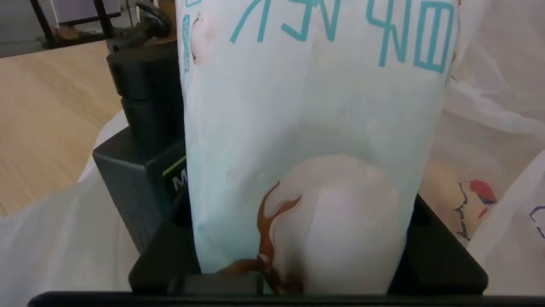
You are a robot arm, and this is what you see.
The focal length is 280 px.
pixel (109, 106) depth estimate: 352 millimetres.
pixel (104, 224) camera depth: 202 millimetres.
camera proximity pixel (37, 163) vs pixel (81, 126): Pixel (37, 163).
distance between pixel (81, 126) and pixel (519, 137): 477 millimetres.
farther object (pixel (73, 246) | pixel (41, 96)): Pixel (41, 96).
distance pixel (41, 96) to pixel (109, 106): 103 millimetres.
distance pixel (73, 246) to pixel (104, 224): 22 millimetres.
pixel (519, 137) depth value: 291 millimetres.
